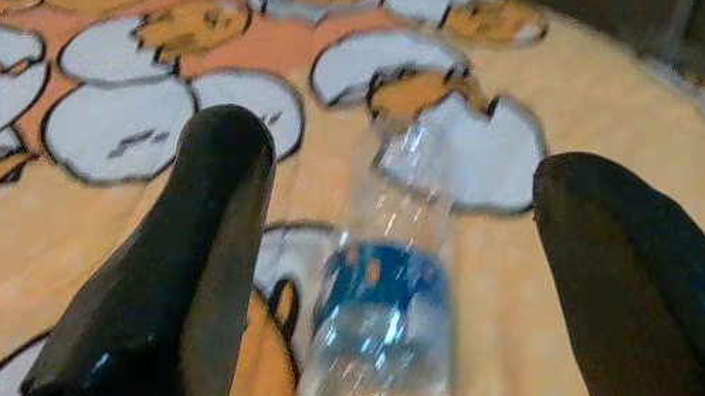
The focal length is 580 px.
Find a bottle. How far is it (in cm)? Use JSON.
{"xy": [376, 375], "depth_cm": 23.2}
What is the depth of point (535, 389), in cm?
25.4
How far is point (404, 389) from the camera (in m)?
0.232
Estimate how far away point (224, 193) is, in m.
0.076
